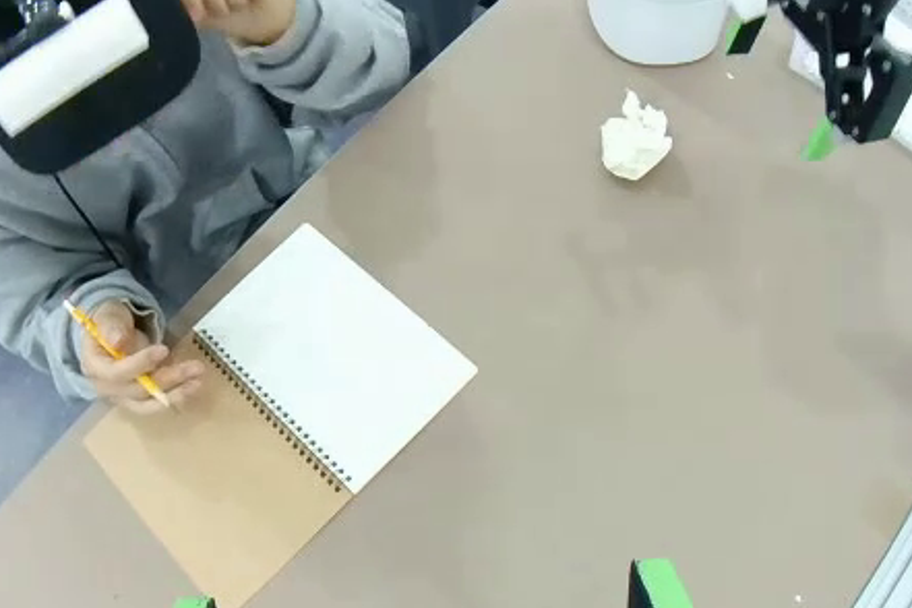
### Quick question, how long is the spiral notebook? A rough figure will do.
11 inches.

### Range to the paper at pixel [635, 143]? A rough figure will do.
24 inches.

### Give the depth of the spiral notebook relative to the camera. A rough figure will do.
24 inches.

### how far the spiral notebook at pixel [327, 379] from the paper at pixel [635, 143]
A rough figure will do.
14 inches.

